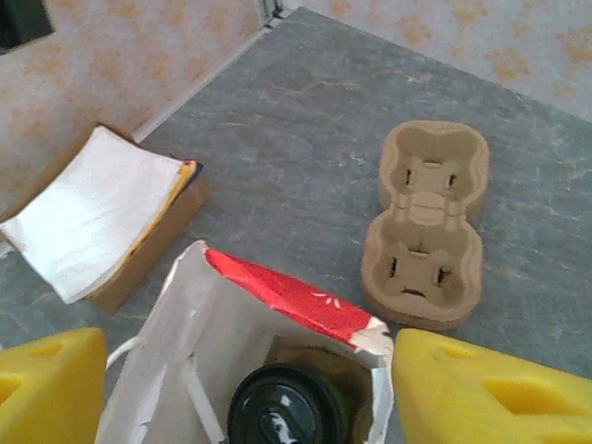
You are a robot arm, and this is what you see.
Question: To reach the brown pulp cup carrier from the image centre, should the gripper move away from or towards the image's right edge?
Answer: Towards.

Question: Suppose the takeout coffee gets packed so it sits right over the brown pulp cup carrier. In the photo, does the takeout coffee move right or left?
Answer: Right.

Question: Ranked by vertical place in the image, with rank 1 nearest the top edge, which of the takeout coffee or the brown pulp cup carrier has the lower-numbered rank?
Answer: The brown pulp cup carrier.

